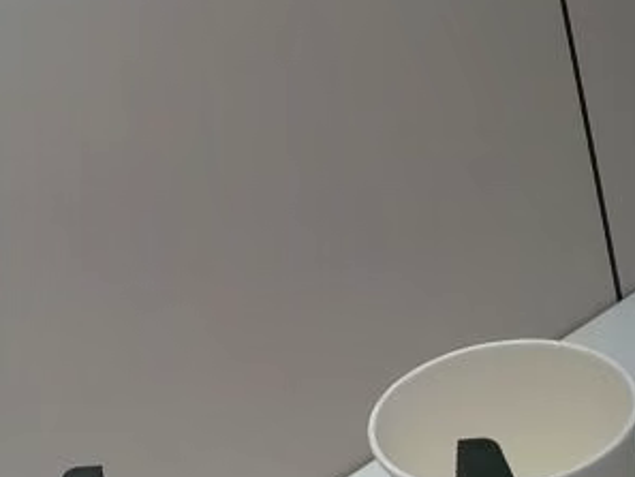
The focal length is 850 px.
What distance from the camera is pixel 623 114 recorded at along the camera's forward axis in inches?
20.89

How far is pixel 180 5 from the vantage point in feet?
1.206

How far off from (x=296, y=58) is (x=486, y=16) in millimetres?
122

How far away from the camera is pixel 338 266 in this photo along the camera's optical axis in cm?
43.6

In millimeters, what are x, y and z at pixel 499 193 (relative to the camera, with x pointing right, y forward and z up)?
(102, 487, 26)

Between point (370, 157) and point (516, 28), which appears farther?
point (516, 28)

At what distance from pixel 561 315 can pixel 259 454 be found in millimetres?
215

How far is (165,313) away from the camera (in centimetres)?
38.9

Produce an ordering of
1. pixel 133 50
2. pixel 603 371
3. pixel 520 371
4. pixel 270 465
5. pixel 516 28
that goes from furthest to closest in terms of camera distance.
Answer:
1. pixel 516 28
2. pixel 270 465
3. pixel 133 50
4. pixel 520 371
5. pixel 603 371

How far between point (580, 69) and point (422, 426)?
279 mm

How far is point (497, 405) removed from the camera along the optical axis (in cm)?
32.7

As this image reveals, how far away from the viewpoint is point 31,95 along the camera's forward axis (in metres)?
0.339

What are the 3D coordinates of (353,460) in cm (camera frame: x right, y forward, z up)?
(1.9, 46.2, -12.0)

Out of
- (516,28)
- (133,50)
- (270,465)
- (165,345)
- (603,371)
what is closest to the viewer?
(603,371)

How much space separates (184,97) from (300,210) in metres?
0.084

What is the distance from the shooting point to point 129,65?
0.359 meters

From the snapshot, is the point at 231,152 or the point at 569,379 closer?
the point at 569,379

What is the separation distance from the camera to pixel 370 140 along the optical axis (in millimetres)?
434

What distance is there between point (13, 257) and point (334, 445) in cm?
20.1

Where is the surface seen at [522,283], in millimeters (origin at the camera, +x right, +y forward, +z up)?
(120, 510, -26)

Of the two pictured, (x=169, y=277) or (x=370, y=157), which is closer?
(x=169, y=277)

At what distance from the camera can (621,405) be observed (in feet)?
0.924

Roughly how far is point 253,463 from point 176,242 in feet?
0.405
